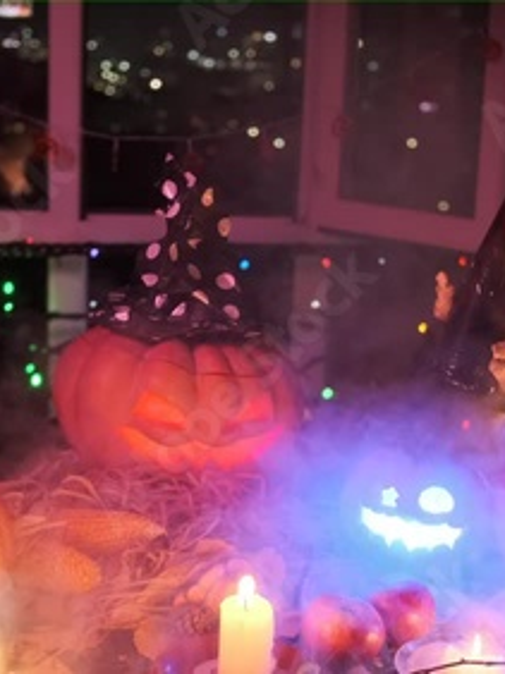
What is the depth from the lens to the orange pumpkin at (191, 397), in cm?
170.6
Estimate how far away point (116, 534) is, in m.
1.50
